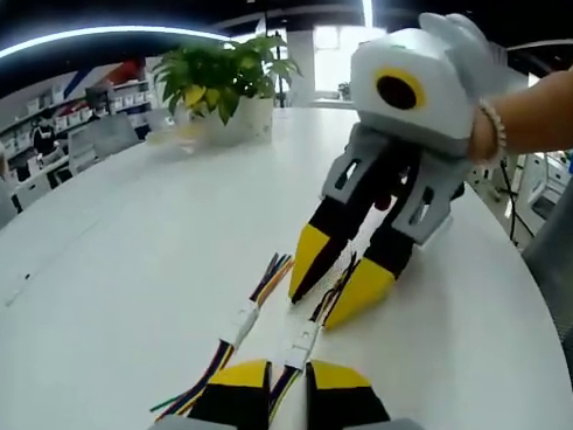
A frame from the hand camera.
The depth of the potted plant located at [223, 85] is 52.0 centimeters.
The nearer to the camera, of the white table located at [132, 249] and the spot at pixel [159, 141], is the white table located at [132, 249].
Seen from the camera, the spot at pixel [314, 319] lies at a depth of 14.9 centimeters.
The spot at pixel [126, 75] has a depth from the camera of 400.7 centimeters.
